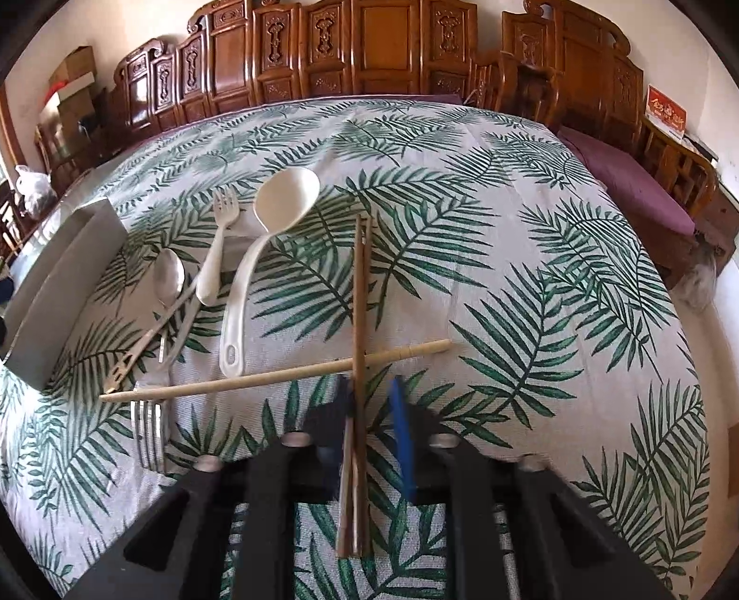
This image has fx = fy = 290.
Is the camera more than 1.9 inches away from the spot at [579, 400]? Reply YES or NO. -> YES
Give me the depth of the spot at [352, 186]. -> 9.5 inches
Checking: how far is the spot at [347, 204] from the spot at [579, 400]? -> 8.3 inches
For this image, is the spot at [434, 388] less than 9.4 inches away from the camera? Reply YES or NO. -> YES
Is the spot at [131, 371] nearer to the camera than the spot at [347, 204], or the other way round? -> the spot at [131, 371]
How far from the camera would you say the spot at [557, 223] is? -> 8.2 inches
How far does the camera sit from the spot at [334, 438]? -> 3.1 inches
